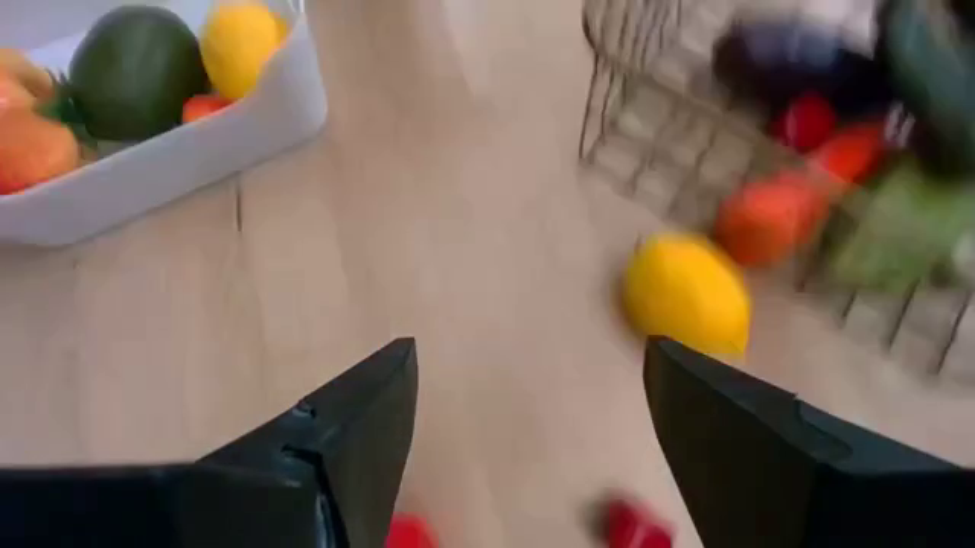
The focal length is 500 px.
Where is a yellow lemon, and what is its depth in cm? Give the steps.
Pixel: (686, 294)
Edge pixels: (625, 286), (748, 299)
Span in pixels = sqrt((748 - 625)**2 + (299 - 286)**2) = 124 px
Physical span ~ 5.8 cm
Depth = focal length * physical span / span in pixels = 500 * 5.8 / 124 = 23.4 cm
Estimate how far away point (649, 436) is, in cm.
26.2
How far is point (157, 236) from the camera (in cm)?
28.2
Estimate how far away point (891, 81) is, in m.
0.26
